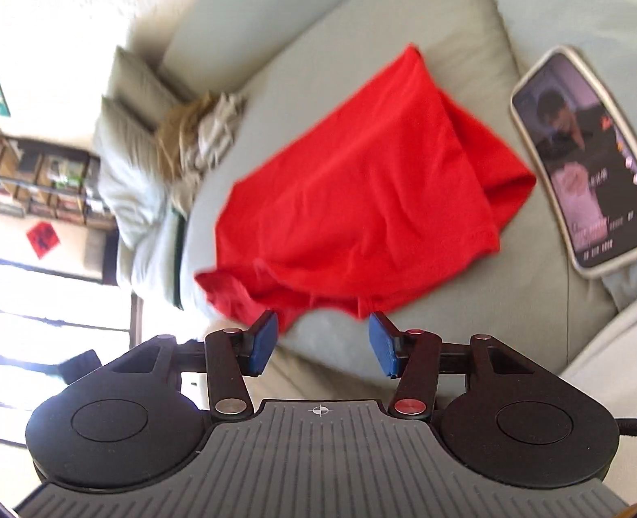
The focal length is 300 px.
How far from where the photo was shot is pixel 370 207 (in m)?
0.259

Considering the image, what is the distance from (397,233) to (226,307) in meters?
0.272

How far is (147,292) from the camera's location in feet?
3.529

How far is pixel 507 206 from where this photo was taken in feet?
0.581

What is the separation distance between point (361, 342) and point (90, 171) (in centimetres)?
217.4

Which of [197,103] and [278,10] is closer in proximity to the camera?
[278,10]

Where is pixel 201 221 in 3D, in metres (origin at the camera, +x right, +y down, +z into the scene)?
(-0.270, -0.085, 0.658)

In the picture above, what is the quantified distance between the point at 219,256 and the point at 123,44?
0.925 metres

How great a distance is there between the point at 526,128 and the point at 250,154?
0.468 metres

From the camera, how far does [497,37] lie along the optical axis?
0.683 feet

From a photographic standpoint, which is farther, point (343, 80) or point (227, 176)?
point (227, 176)

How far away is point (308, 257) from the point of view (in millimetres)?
311

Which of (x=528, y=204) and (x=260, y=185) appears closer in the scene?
(x=528, y=204)

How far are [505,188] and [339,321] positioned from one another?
0.183 metres

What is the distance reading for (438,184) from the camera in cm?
20.8

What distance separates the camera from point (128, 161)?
34.47 inches

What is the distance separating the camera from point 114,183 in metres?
1.132

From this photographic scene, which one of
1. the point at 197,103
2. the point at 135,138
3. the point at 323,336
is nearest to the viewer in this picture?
the point at 323,336

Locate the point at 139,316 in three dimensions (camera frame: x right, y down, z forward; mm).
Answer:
(-1946, 635, 2855)

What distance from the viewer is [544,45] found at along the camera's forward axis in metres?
0.145

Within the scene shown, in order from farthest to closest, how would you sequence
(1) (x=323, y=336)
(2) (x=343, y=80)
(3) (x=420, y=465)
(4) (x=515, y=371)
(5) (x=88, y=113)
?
(5) (x=88, y=113)
(2) (x=343, y=80)
(1) (x=323, y=336)
(4) (x=515, y=371)
(3) (x=420, y=465)

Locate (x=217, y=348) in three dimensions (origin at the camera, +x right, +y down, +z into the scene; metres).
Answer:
(-0.030, 0.027, 0.085)

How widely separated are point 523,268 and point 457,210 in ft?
0.207
